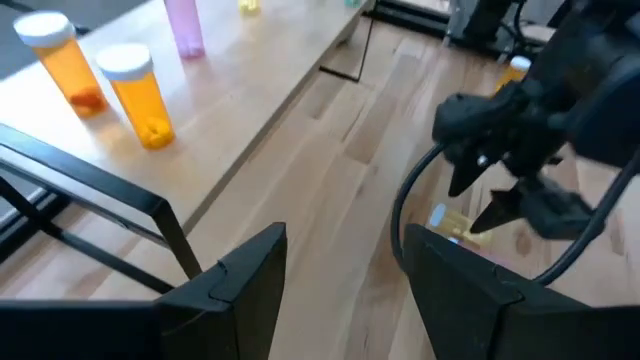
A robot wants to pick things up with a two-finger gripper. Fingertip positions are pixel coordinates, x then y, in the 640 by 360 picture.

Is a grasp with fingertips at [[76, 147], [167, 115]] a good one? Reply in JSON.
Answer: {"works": false, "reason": "slips"}

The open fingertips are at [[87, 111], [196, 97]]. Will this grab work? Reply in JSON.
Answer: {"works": true}

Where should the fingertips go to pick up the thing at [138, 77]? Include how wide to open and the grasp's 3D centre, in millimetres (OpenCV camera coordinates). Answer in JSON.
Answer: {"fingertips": [[99, 114], [183, 91]], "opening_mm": 49, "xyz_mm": [-109, -49, 195]}

